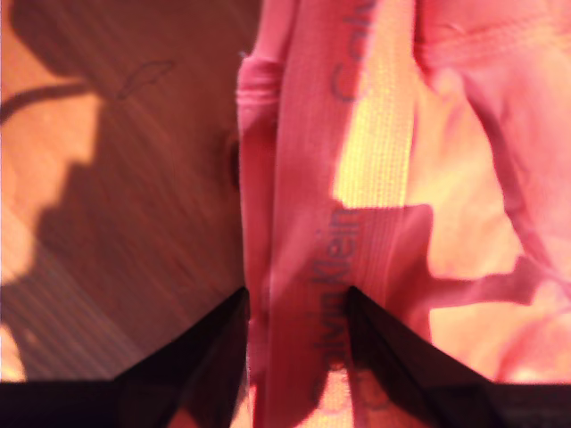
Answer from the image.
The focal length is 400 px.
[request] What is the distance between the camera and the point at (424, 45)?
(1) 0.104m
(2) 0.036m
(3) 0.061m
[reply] (1) 0.104m
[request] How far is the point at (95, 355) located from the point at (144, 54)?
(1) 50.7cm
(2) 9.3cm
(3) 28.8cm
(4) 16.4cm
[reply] (2) 9.3cm
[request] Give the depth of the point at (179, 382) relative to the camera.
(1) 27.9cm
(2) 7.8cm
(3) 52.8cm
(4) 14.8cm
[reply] (2) 7.8cm
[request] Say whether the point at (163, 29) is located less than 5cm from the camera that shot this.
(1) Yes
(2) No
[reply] (2) No
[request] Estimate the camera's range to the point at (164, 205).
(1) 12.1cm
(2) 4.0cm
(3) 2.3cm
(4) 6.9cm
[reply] (1) 12.1cm
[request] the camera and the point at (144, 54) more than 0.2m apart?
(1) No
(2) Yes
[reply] (1) No
